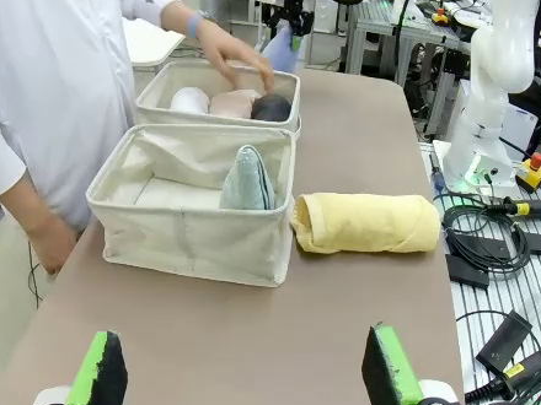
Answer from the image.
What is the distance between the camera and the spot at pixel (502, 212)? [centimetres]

100.6

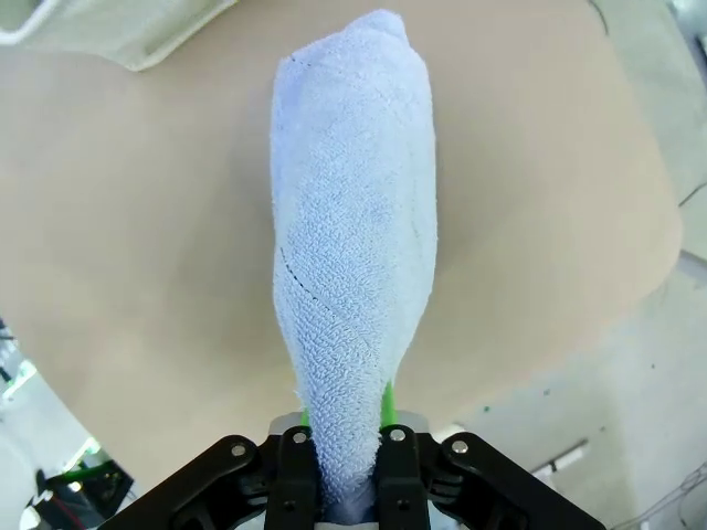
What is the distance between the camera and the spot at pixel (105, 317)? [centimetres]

29.7

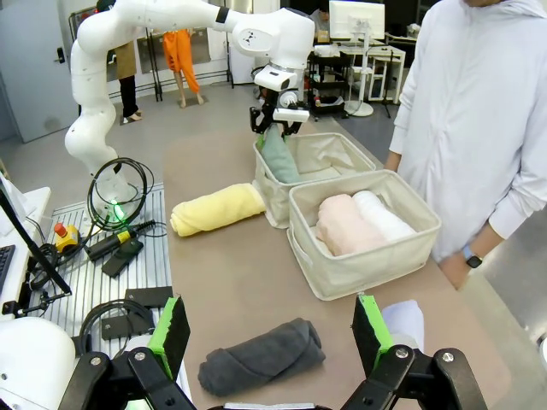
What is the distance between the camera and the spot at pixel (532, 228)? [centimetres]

195.5

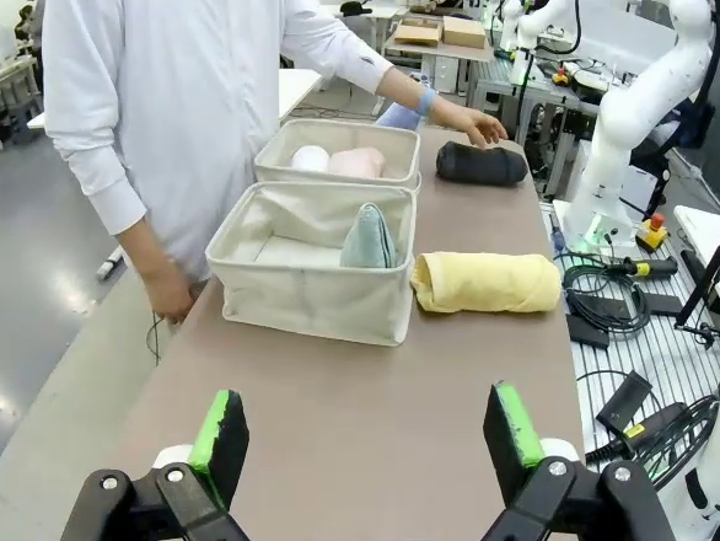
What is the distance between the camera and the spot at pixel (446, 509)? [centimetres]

44.8

